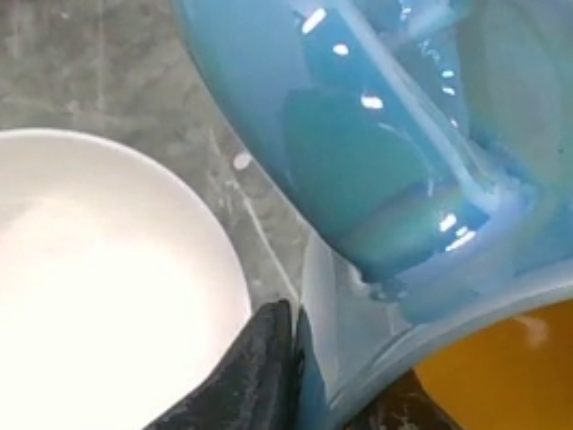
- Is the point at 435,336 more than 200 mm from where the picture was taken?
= No
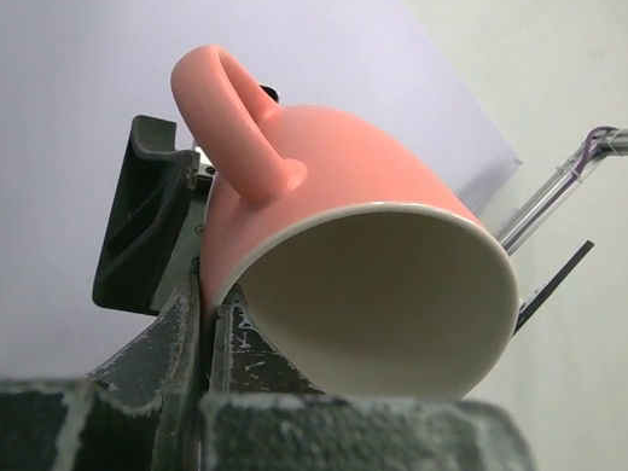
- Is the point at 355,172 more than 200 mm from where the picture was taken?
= No
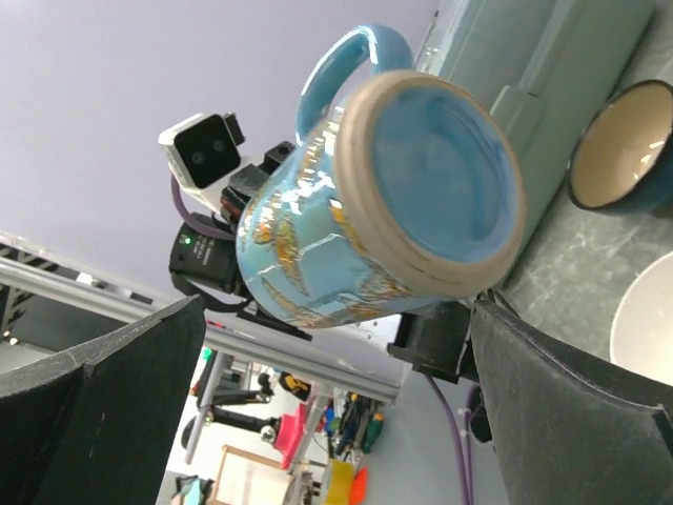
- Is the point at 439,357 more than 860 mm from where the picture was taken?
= No
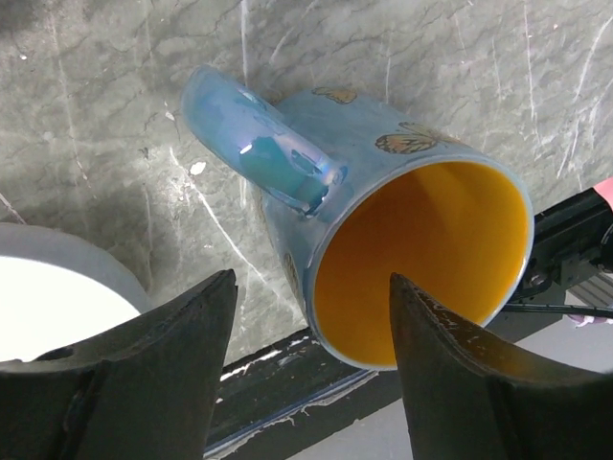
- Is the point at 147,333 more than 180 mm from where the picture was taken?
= No
